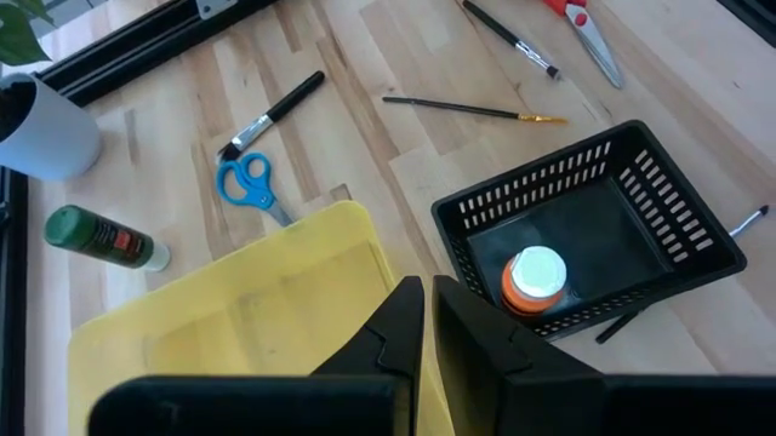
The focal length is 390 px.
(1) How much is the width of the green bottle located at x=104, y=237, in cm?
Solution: approximately 3.3 centimetres
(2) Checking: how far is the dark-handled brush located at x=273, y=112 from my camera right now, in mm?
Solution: approximately 404 millimetres
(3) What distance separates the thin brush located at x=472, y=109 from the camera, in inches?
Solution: approximately 14.0 inches
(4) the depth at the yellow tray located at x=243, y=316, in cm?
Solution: approximately 34.2 centimetres
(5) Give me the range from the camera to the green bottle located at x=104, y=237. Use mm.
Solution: approximately 315 millimetres
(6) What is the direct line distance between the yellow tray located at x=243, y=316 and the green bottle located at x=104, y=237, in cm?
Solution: approximately 12.7 centimetres
